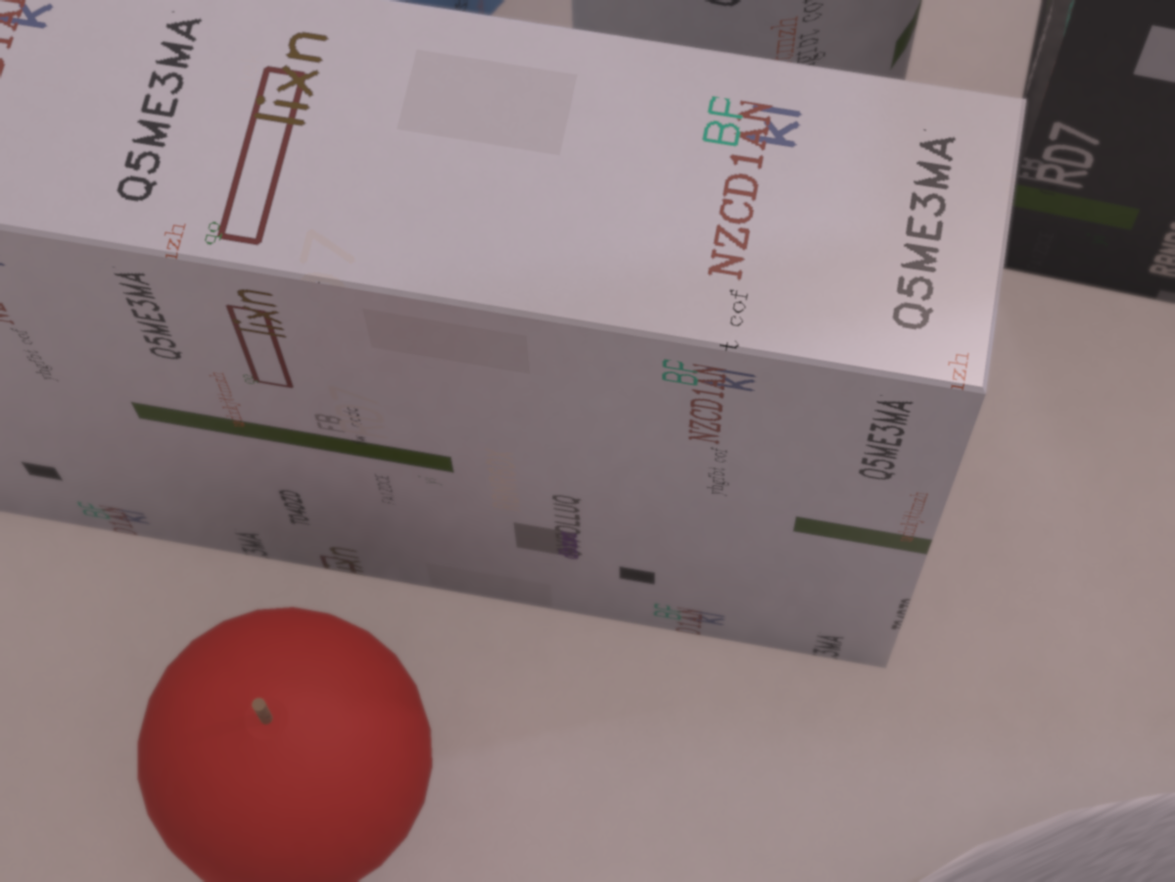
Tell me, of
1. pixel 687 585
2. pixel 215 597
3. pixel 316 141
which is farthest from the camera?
pixel 215 597

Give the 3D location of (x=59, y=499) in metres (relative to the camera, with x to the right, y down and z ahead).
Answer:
(-0.116, 0.013, 0.510)

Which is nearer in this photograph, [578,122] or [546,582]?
[578,122]

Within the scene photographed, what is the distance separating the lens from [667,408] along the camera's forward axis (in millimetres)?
398

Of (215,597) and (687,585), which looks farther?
(215,597)

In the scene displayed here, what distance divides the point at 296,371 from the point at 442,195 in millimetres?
52

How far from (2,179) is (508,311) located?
8.8cm

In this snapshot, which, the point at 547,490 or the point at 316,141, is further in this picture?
the point at 547,490

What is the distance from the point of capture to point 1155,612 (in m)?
0.515

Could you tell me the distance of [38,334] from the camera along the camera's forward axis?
1.383 ft

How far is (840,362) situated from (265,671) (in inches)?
5.80

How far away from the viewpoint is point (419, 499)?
46.5 cm

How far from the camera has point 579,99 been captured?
38.8 cm

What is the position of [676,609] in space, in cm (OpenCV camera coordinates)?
(1.9, 3.6, 49.9)

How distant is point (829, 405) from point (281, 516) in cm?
15.3

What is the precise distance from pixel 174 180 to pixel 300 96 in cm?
2.6

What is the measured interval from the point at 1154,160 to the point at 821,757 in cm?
14.6

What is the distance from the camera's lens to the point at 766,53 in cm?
45.7

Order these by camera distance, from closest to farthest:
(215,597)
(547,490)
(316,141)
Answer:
(316,141) → (547,490) → (215,597)

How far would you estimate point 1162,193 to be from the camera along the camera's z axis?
498 millimetres

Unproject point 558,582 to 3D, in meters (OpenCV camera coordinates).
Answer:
(-0.006, 0.030, 0.498)

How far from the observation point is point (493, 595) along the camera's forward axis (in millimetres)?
515

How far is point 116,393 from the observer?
0.442 metres
